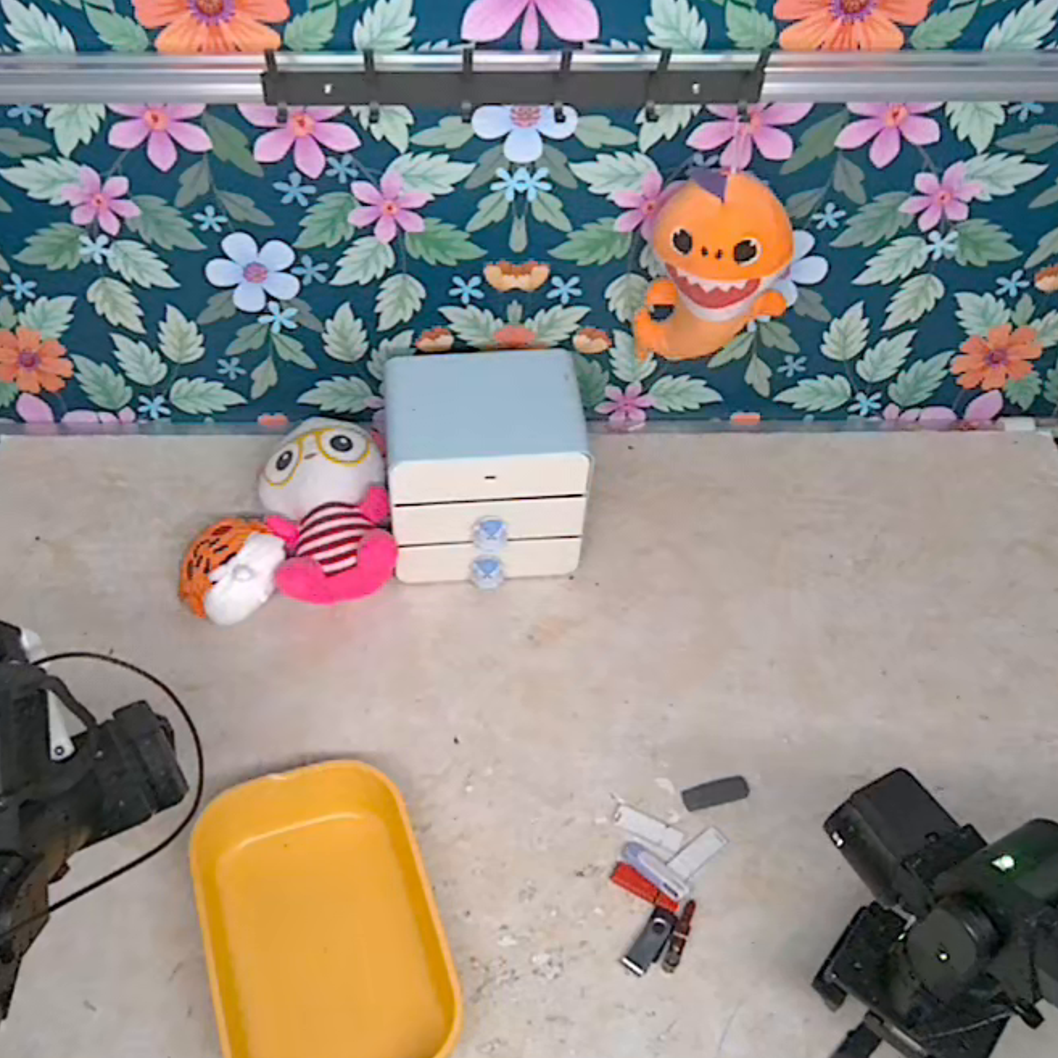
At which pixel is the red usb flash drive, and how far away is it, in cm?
(633, 878), 92.1 cm
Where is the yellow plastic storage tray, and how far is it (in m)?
(332, 981), 0.880 m
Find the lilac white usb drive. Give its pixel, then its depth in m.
(706, 844), 0.934 m
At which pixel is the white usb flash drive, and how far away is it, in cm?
(635, 826), 94.7 cm
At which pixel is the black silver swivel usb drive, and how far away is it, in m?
(661, 939), 0.885 m
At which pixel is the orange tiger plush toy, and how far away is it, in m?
(231, 569), 1.035 m
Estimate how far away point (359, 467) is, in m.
1.097
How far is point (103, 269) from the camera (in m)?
1.115
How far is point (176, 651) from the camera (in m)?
1.077
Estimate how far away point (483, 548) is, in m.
1.046
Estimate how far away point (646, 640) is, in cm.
106.9
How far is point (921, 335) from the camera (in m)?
1.180
